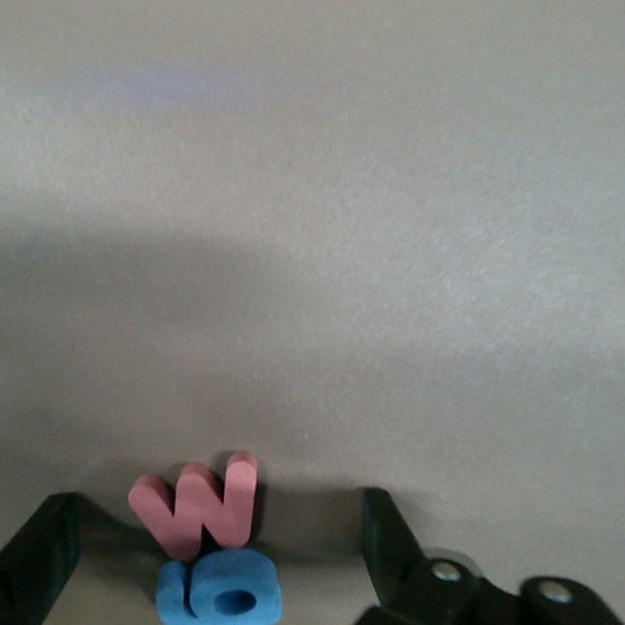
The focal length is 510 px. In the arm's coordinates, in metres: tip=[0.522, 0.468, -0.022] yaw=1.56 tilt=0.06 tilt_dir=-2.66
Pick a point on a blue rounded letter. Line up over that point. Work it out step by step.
Blue rounded letter: pixel (220, 594)
Going straight down, the gripper lands at: (221, 498)
Gap right in the image ≈ 0.001 m
Gap up in the image ≈ -0.017 m
Image right, in the arm's axes = (cos(yaw), sin(yaw)) = (cos(1.56), sin(1.56)) = (0.011, 1.000)
Image up, in the arm's axes = (-sin(yaw), cos(yaw)) = (-1.000, 0.011)
Move = gap right × image right + gap up × image up = 0.001 × (0.011, 1.000) + (-0.017) × (-1.000, 0.011) = (0.017, 0.001) m
New position = tip + move = (0.522, 0.468) + (0.017, 0.001) = (0.539, 0.469) m
Distance to move = √(0.017² + 0.001²) = 0.017 m
Lined up before moving (within 0.02 m)? 0.017 < 0.02, so yes
